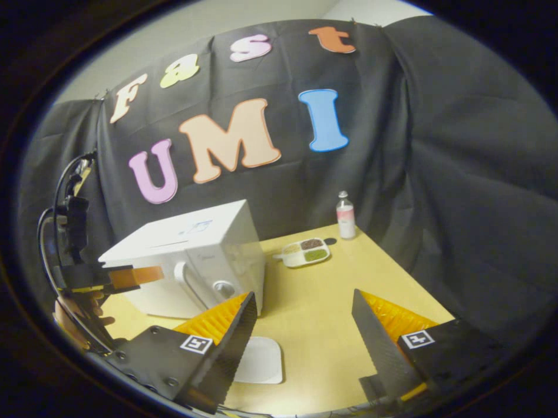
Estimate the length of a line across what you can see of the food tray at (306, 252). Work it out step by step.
Physical size ≈ 17.0 cm
Opposite edges: (280, 259), (328, 247)
Size in pixels = sqrt((328 - 280)^2 + (259 - 247)^2) = 49 px
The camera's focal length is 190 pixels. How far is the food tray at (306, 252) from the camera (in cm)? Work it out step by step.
Distance = focal length * physical size / size in pixels = 190 * 17.0 / 49 = 65.9 cm
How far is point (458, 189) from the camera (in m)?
0.517
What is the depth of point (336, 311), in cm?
37.2
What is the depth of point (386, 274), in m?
0.444
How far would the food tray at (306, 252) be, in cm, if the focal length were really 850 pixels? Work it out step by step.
Distance = focal length * physical size / size in pixels = 850 * 17.0 / 49 = 294.9 cm
